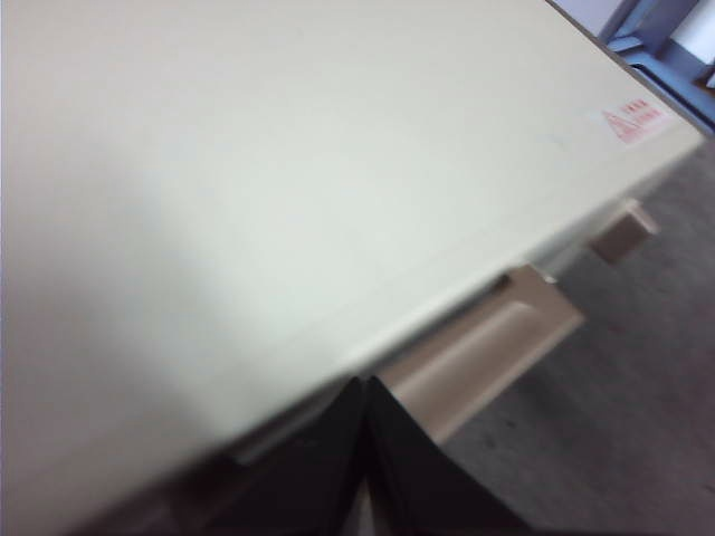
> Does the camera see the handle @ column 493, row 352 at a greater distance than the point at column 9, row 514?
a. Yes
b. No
a
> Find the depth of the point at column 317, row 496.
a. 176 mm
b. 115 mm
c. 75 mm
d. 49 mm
c
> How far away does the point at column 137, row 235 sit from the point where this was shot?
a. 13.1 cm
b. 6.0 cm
a
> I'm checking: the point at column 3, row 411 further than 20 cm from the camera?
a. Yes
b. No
b
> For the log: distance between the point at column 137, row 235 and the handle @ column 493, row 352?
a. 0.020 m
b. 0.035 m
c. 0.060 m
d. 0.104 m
d
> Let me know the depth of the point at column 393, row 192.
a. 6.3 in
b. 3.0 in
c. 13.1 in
a
